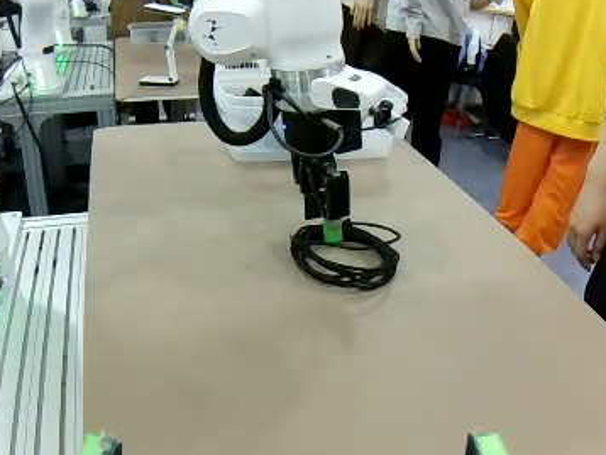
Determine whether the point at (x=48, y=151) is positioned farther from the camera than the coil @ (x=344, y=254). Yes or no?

Yes.

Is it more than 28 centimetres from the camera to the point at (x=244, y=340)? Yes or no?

Yes.

